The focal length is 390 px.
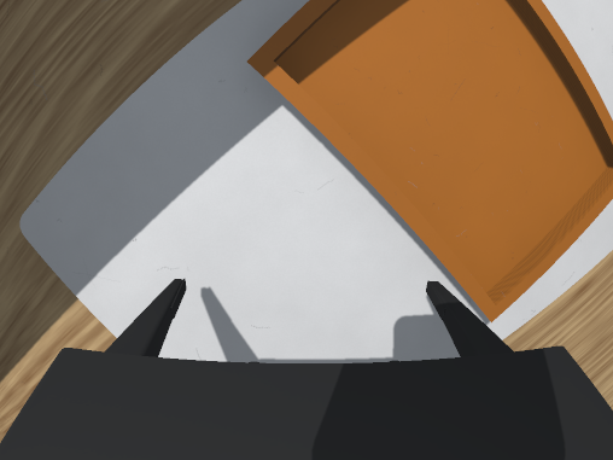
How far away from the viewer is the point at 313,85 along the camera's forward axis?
0.15 meters

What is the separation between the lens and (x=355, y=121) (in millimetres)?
158

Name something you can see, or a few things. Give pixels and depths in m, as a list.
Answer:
- tray (455, 108): 0.157 m

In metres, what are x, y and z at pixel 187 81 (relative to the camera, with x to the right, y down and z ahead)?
(-0.049, -0.062, 0.151)

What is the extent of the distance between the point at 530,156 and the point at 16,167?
252 millimetres

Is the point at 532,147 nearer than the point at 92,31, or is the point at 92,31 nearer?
the point at 92,31

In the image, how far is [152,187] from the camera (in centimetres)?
16.5

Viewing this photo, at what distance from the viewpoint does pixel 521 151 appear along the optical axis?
6.49 inches

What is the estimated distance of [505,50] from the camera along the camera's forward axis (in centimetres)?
14.9

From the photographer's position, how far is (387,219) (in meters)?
0.18

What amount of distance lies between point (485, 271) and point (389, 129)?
0.09 m

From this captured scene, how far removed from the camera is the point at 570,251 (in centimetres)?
18.8

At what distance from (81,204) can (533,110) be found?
21.8 centimetres

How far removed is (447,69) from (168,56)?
0.12m

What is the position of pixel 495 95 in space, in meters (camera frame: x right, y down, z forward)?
(0.085, -0.059, 0.156)

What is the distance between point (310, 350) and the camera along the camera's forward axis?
198 mm
